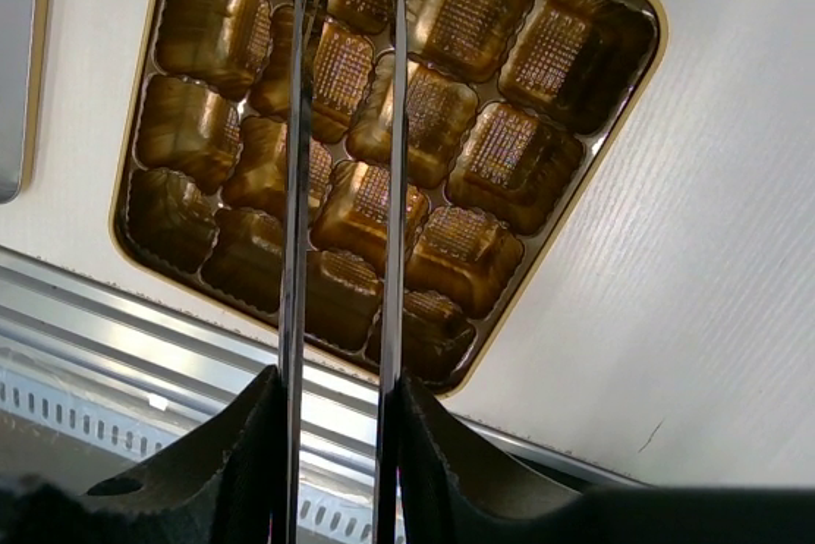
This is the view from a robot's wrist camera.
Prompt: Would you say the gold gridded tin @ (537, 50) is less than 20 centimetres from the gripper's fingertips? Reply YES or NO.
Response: YES.

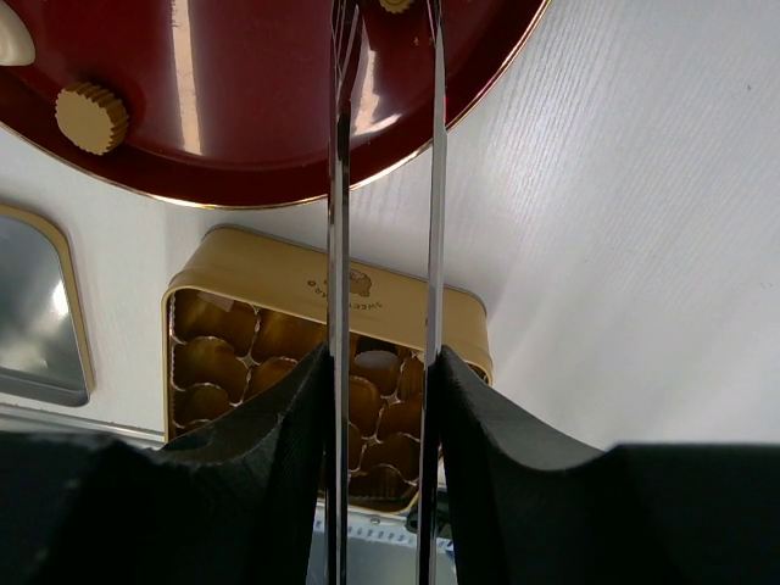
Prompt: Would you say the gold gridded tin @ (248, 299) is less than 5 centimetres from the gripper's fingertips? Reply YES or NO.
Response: NO.

